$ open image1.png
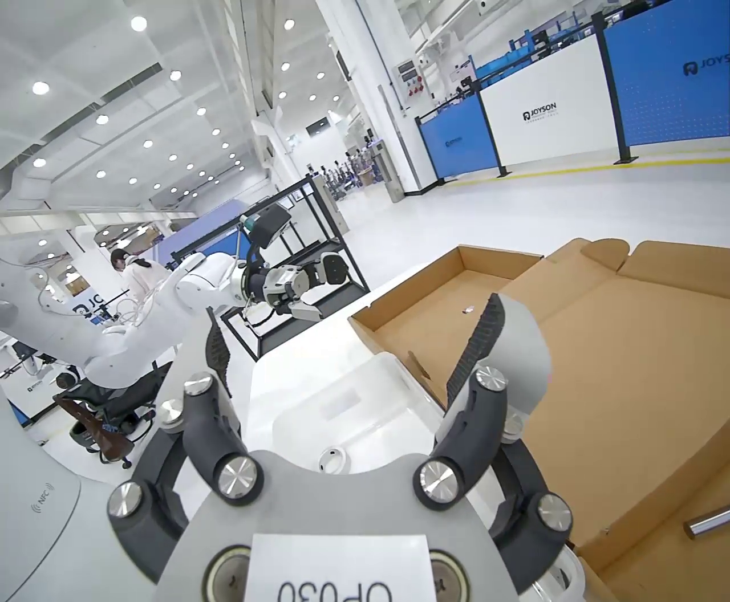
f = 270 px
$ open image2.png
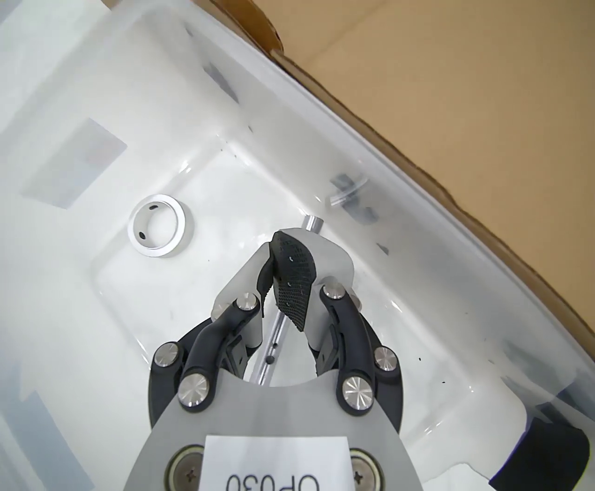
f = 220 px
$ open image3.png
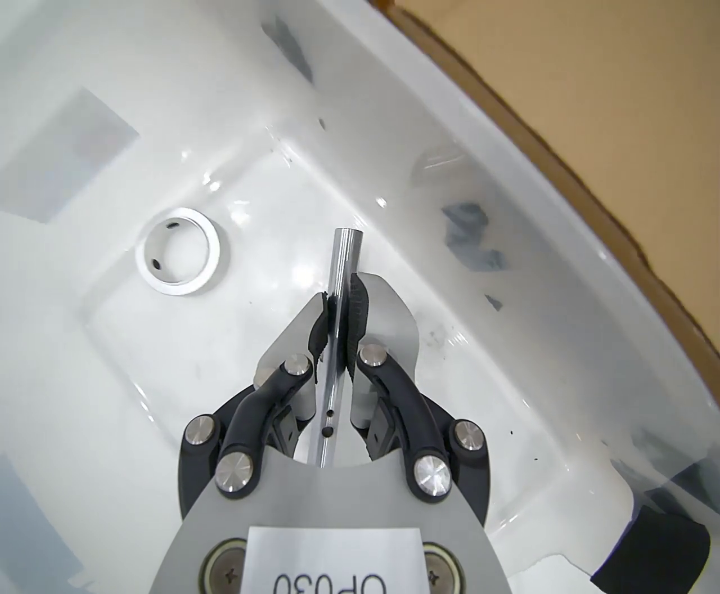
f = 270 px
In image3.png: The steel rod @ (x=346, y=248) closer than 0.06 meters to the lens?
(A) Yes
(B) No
B
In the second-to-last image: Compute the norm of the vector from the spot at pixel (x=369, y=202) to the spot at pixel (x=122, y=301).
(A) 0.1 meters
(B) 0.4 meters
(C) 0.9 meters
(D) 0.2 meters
D
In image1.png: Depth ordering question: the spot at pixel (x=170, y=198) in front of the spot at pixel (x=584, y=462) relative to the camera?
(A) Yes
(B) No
B
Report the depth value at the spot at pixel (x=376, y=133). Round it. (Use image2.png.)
0.1 meters
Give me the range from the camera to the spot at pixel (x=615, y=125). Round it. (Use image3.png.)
0.1 meters
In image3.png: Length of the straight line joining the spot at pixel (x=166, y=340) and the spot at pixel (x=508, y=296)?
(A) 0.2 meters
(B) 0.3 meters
A
